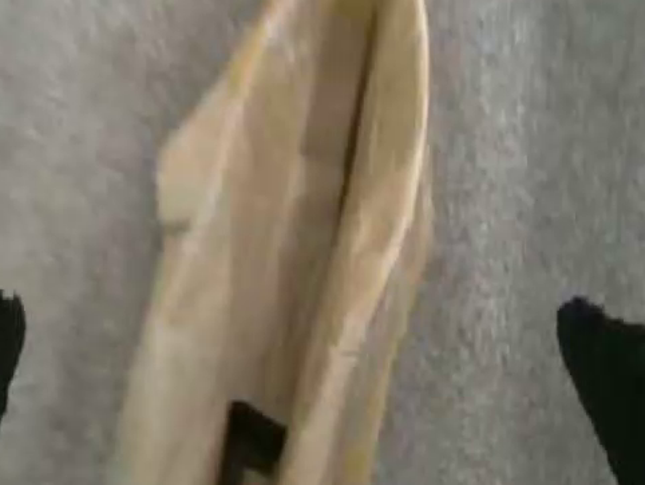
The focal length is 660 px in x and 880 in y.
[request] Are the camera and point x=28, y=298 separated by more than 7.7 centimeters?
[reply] Yes
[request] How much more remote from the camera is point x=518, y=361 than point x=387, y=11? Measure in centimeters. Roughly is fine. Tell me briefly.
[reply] My estimate is 5 centimeters.
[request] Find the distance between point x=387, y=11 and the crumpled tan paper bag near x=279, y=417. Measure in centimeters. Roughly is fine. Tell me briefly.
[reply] approx 8 centimeters
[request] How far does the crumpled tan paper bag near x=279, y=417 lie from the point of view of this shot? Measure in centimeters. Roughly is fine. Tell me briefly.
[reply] About 16 centimeters from the camera.
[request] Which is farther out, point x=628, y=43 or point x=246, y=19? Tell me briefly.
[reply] Point x=628, y=43.
